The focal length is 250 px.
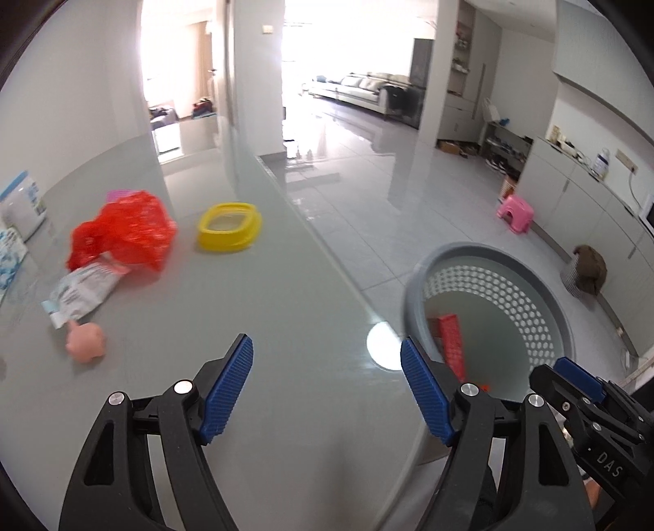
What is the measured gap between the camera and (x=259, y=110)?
71.78 inches

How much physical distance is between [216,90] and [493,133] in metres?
3.981

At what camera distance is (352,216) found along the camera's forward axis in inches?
64.68

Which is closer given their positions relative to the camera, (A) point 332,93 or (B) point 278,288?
(B) point 278,288

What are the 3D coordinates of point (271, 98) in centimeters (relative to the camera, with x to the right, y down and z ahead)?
(-48.9, -153.9, 177.8)

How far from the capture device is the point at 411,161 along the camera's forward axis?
8.077ft

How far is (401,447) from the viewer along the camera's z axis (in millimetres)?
136

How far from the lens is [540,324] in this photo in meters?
0.281

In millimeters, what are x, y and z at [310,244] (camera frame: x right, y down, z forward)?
(-18, -31, 267)

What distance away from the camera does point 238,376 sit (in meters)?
0.092

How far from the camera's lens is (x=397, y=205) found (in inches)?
70.30

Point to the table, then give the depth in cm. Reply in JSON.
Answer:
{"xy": [285, 326], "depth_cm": 19.8}

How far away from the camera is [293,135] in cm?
286.1

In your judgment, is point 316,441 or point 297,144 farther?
point 297,144

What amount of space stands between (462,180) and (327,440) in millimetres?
2822

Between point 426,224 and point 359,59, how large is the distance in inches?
205.95

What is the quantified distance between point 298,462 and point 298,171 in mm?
2224

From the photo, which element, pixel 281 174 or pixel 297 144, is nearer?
pixel 281 174
